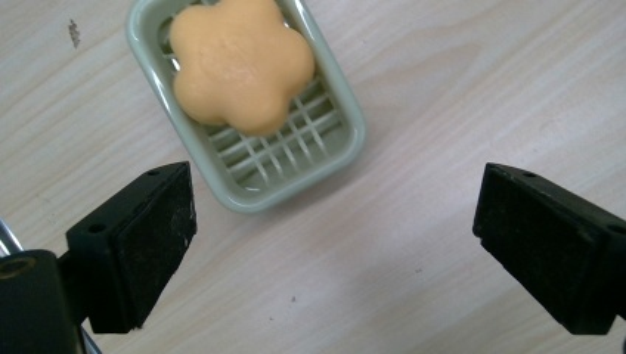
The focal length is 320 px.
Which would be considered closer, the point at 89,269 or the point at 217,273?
the point at 89,269

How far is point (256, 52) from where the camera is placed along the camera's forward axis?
0.137 m

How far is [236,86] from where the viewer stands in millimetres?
138

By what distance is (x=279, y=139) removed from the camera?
7.07 inches

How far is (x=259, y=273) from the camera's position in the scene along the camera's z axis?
0.199 meters

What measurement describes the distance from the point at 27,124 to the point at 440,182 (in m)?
0.254

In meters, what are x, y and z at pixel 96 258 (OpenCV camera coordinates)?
(-0.041, 0.016, 0.060)

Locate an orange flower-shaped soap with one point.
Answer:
(241, 62)

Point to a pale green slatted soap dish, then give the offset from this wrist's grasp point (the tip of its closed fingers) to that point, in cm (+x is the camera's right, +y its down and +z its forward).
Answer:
(335,151), offset (0.2, -1.5, 5.0)

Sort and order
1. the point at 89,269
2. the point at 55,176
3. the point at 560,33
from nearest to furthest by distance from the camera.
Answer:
the point at 89,269, the point at 560,33, the point at 55,176

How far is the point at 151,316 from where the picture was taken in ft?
0.672

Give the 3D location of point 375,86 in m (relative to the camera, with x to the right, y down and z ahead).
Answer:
(0.036, -0.052, 0.184)

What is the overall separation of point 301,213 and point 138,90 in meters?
0.123

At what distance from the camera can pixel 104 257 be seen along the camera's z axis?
0.060 metres

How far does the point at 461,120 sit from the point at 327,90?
8.2 cm

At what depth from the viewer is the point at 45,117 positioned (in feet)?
0.639

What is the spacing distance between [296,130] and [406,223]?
85 mm

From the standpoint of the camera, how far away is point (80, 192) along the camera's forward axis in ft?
0.651
